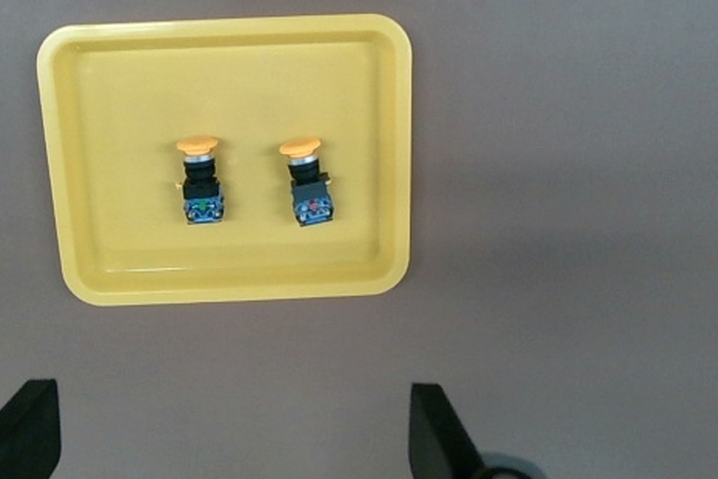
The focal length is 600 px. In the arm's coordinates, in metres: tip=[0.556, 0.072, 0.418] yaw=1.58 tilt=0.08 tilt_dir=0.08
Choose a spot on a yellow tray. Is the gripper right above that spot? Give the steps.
Yellow tray: at (248, 87)
Going straight down, the gripper lands at: (263, 159)
Gap right in the picture ≈ -0.012 m
Gap up in the picture ≈ 0.070 m
Picture right, in the arm's axes = (cos(yaw), sin(yaw)) = (cos(1.58), sin(1.58)) = (-0.009, 1.000)
Picture up, in the arm's axes = (-sin(yaw), cos(yaw)) = (-1.000, -0.009)
Move = gap right × picture right + gap up × picture up = -0.012 × (-0.009, 1.000) + 0.070 × (-1.000, -0.009) = (-0.070, -0.013) m
Goal = tip + move = (0.556, 0.072) + (-0.070, -0.013) = (0.486, 0.059) m
Length of the move = √((-0.070)² + (-0.013)²) = 0.071 m
Lined up (within 0.02 m)? 0.071 ≥ 0.02, so no
